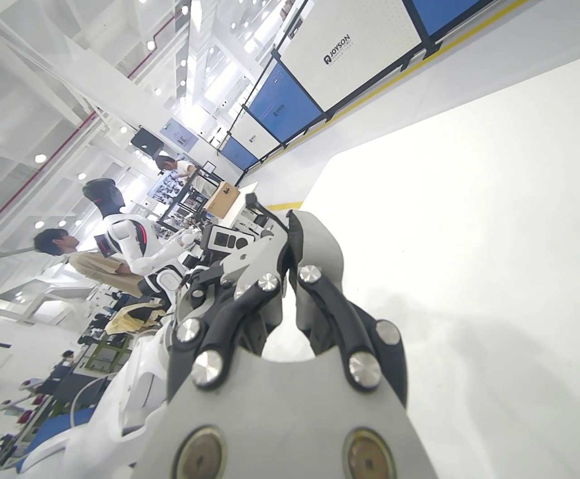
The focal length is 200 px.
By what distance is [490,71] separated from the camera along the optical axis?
49.66 inches

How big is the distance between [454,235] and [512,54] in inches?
68.61

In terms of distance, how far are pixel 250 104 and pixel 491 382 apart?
13.057ft

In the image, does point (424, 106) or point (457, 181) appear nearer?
point (457, 181)

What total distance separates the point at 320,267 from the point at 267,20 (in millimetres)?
5900

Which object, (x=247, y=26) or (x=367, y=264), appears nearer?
(x=367, y=264)

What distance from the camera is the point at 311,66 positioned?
2.454 m

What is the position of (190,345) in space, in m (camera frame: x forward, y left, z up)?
(0.067, 0.038, -0.040)

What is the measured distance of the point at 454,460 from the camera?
0.168 metres

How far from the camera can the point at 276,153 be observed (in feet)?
13.879

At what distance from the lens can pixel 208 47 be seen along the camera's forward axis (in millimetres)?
4282

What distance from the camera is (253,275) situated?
9.5 cm

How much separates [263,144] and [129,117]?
2.141 meters

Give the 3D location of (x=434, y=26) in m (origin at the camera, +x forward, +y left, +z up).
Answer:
(1.751, -1.132, 1.719)

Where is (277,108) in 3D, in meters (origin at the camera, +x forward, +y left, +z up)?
(3.193, 0.438, 1.855)

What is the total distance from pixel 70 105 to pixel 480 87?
5.469 meters

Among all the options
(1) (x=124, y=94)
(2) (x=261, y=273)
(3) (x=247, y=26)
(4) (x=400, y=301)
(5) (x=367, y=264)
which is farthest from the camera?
(3) (x=247, y=26)

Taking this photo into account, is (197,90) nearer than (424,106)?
No

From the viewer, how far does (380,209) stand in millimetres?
380

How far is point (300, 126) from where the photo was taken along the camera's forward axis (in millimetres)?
3324

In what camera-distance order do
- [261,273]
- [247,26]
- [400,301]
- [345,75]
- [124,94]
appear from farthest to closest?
[247,26], [124,94], [345,75], [400,301], [261,273]

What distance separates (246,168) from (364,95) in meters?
3.214

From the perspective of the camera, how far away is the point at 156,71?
390.0 centimetres
